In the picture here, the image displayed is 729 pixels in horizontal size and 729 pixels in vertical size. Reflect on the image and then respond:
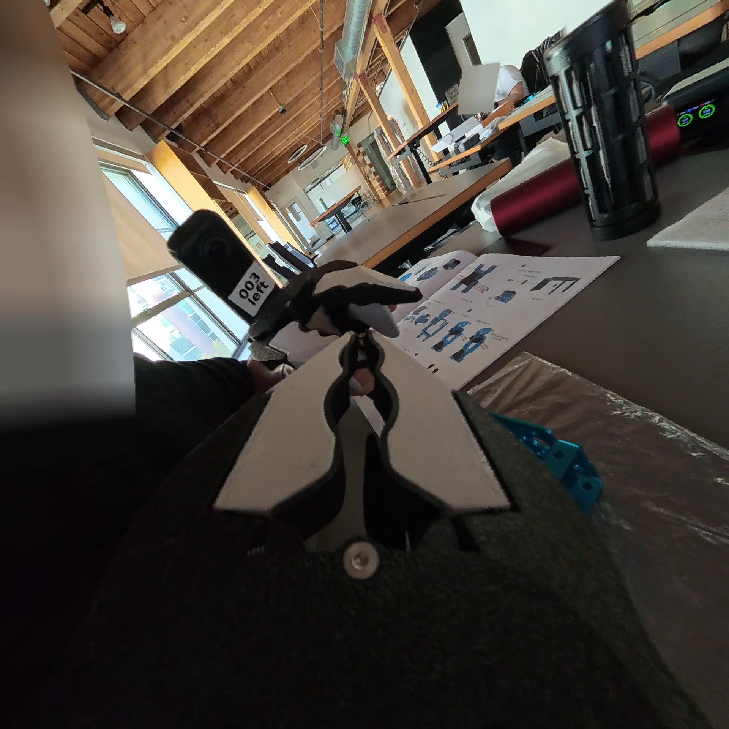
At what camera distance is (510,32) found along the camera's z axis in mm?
4666

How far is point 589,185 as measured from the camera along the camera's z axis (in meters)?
0.30

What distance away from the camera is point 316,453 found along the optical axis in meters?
0.07

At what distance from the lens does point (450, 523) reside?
6.0cm

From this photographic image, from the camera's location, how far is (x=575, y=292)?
0.29 metres

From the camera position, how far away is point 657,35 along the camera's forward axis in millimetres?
1004

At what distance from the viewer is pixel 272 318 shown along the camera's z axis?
235 millimetres

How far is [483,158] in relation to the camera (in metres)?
2.42

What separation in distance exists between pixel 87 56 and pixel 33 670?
4940mm

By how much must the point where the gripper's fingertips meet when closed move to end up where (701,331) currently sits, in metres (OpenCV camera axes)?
(0.213, -0.006, 0.040)

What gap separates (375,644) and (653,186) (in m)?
0.43

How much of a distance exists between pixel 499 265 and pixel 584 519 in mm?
411

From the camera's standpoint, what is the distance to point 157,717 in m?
0.04

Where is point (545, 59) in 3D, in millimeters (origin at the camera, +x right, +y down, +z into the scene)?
(157, -265, 266)

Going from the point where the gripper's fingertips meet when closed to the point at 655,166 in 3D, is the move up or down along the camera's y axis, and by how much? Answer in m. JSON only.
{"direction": "up", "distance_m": 0.224}

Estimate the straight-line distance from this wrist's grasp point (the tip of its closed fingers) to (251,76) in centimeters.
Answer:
637.8

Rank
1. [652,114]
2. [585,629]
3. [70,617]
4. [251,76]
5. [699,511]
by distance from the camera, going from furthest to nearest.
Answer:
[251,76]
[652,114]
[70,617]
[699,511]
[585,629]

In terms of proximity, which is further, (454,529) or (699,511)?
(699,511)

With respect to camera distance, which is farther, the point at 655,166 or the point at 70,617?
the point at 655,166

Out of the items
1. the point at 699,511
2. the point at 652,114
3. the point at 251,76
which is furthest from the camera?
the point at 251,76

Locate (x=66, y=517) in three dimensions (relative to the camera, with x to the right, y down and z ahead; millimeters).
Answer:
(-210, 108, 215)

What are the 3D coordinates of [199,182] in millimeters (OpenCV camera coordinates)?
(-2210, -2428, 4088)

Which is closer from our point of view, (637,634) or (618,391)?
(637,634)

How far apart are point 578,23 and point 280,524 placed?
6.37 metres

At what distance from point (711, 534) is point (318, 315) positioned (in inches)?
9.53

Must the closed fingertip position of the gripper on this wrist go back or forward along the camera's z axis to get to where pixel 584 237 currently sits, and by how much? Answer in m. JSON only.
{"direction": "forward", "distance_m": 0.200}
